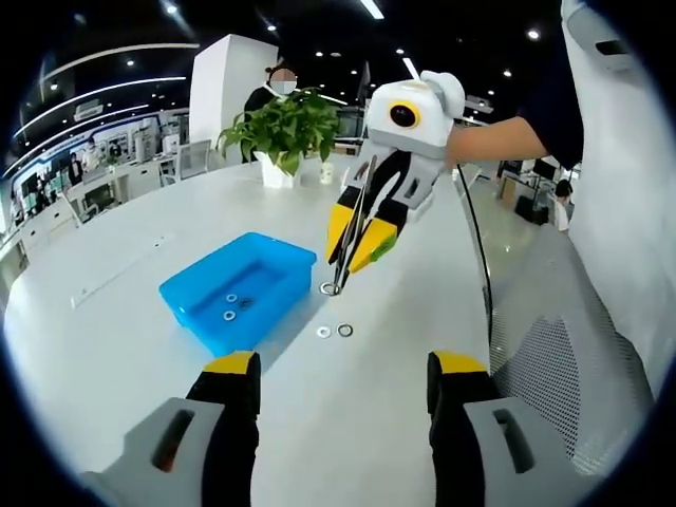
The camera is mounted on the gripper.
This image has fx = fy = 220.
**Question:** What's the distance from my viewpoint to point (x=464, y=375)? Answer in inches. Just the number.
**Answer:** 3.0

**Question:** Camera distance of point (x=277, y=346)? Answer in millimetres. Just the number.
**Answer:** 214

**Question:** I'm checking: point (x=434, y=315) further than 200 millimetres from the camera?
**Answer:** Yes

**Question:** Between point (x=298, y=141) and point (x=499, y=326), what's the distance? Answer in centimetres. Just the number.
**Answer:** 65.5

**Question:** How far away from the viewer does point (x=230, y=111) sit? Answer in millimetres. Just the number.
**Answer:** 2356

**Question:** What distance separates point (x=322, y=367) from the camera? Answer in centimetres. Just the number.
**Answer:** 20.0

